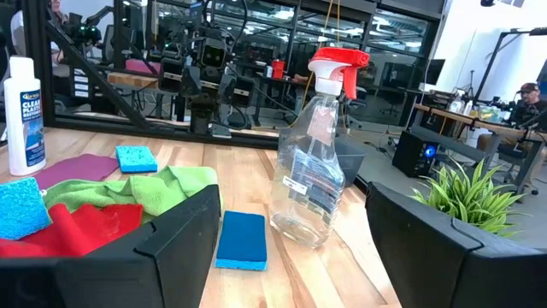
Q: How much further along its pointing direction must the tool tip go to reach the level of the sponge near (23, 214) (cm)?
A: 17.1 cm
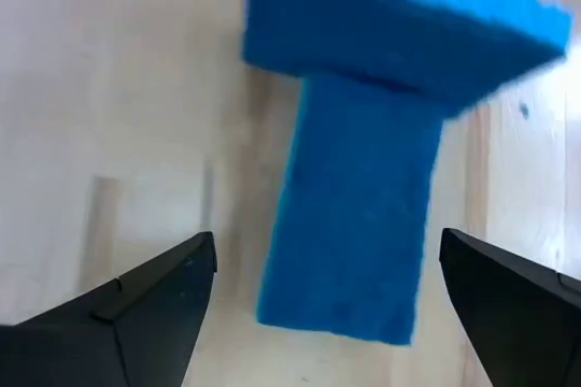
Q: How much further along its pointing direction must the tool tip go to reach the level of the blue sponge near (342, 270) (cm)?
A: 2.6 cm
